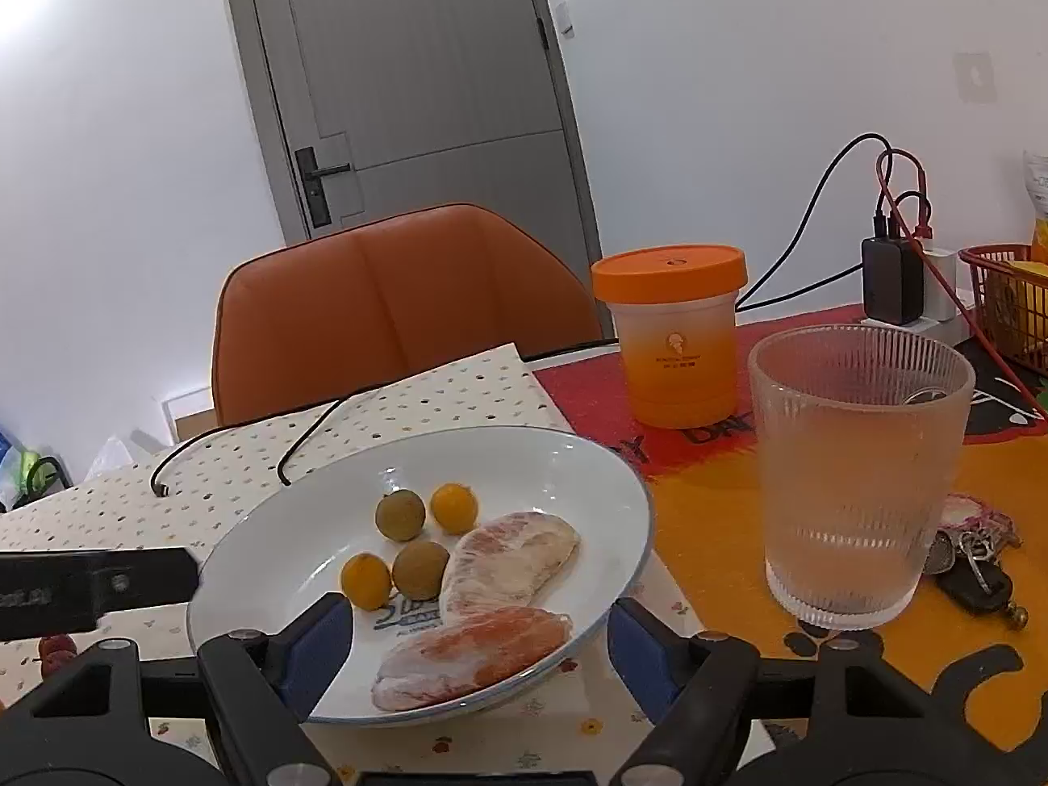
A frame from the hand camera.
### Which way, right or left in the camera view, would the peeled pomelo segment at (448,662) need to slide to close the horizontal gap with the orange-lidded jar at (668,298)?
right

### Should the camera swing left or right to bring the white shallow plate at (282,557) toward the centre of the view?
left

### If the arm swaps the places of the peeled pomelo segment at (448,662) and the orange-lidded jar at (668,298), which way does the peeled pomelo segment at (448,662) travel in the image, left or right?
right

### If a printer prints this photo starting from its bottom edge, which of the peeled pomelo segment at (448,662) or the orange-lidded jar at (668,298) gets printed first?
the peeled pomelo segment

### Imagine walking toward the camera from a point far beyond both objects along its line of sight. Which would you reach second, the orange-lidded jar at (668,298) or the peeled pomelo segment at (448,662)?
the peeled pomelo segment

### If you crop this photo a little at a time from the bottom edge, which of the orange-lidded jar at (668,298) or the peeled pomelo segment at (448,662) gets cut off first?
the peeled pomelo segment

